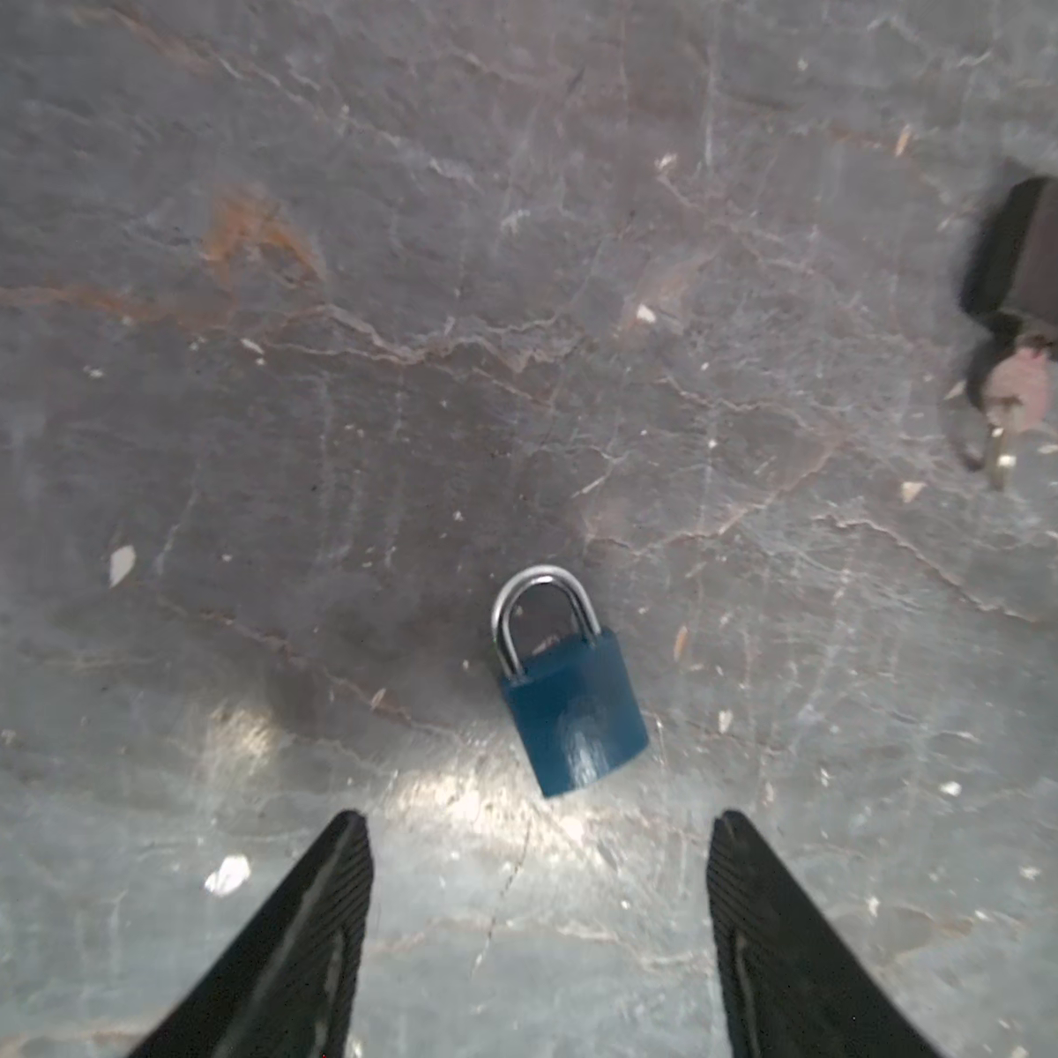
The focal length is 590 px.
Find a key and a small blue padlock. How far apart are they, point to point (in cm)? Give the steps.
Key: at (1020, 383), depth ≈ 13.8 cm
Small blue padlock: at (579, 721), depth ≈ 11.6 cm
Offset in the image plane ≈ 12.4 cm
Depth offset = 13.8 - 11.6 = 2.2 cm
Total distance = sqrt(offset in the image plane^2 + depth offset^2) = sqrt(12.4^2 + 2.2^2) = 12.6 cm
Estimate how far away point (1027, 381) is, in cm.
13.8
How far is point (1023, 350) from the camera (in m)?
0.137
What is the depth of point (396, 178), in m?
0.107
